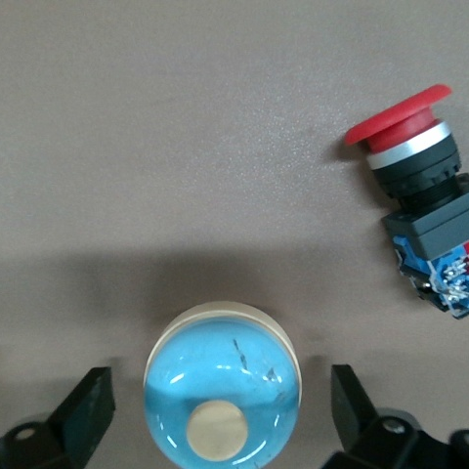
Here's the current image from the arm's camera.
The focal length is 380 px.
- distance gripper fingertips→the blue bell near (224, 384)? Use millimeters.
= 39
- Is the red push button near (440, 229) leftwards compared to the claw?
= No
